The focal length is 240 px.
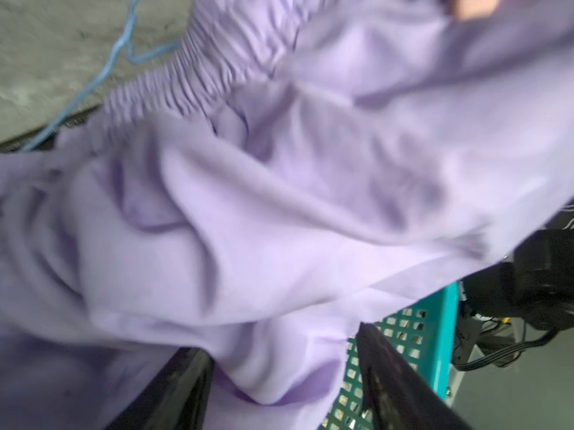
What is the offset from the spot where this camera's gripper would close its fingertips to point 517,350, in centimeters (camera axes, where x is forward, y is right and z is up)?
(21.1, 29.0, -11.4)

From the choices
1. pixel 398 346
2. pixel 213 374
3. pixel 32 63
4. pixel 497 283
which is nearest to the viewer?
pixel 213 374

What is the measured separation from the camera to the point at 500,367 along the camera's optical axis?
1.089 ft

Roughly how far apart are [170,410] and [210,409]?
3.4cm

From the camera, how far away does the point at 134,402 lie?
0.062 metres

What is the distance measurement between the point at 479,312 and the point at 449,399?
0.114 meters

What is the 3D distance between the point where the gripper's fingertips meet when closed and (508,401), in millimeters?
411

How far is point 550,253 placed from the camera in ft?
0.901

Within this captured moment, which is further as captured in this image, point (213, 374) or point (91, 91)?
point (91, 91)

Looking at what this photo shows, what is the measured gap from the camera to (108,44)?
0.271 m

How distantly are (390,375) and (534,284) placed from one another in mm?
321

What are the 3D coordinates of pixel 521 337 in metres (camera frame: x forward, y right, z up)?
(0.308, 0.296, -0.145)

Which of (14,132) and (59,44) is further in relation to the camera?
(59,44)

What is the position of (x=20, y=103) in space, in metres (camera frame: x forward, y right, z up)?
(0.223, -0.251, 0.099)

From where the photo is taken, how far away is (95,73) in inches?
10.09

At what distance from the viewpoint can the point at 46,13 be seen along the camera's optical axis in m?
0.256

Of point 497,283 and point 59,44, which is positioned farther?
point 497,283

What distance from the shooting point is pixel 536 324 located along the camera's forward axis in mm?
275

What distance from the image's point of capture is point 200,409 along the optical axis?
0.266ft

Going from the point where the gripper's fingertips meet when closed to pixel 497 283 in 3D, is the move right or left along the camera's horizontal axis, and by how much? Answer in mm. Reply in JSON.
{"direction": "right", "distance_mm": 264}

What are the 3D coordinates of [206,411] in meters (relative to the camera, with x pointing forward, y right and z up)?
(0.087, -0.028, -0.064)

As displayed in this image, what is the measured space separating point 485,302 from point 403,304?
0.290 meters

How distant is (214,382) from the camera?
9.3 cm

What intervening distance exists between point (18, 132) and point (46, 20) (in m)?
0.135

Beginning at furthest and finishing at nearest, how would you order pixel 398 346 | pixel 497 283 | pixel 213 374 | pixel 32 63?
pixel 497 283
pixel 32 63
pixel 398 346
pixel 213 374

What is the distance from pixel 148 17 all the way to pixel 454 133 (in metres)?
0.394

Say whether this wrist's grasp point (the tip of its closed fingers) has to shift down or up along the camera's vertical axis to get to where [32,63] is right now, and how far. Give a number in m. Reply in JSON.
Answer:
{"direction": "up", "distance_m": 0.189}
